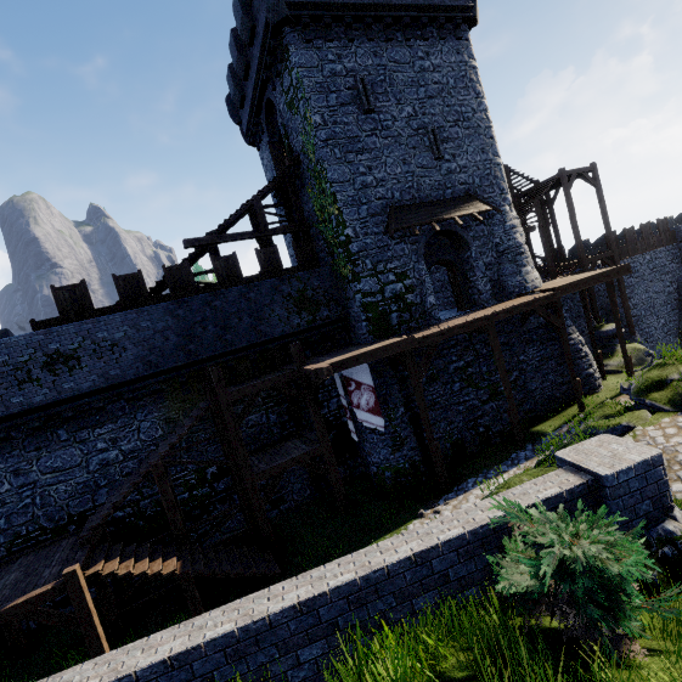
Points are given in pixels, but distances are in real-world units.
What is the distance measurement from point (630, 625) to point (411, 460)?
12921 mm

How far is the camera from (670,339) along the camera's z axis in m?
29.2

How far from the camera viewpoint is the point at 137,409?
15.6 metres

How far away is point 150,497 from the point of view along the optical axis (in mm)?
15743

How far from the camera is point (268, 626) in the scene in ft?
15.1

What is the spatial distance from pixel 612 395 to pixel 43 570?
22.9 metres

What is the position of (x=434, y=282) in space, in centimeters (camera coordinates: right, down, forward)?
(621, -385, 2540)

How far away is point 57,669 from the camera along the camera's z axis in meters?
11.5

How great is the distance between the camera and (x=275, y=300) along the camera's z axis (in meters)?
17.7

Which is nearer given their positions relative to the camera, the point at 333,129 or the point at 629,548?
the point at 629,548

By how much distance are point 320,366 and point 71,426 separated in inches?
381

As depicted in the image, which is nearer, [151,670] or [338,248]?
[151,670]

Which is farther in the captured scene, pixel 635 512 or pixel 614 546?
pixel 635 512

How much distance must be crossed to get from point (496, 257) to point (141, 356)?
55.7 feet

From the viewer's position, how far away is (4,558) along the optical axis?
13.9 metres

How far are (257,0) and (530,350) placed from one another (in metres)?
20.2

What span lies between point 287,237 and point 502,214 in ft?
42.1

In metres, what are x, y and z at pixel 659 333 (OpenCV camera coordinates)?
(24.29, -0.57, 28.78)

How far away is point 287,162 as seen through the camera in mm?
18623

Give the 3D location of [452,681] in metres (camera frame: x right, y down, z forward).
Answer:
(1.00, 3.02, 3.41)

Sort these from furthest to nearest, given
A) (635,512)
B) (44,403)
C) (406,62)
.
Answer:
1. (406,62)
2. (44,403)
3. (635,512)

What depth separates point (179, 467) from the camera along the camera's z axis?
16227mm

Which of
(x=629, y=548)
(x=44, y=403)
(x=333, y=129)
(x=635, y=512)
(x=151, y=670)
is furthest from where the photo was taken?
(x=333, y=129)
